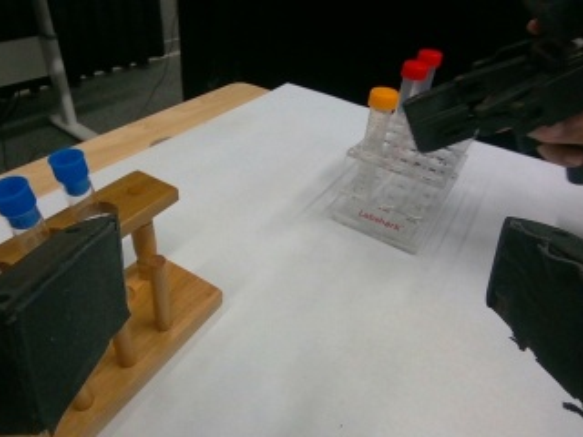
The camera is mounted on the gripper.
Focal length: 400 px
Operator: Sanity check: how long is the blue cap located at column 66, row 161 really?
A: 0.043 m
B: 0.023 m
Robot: B
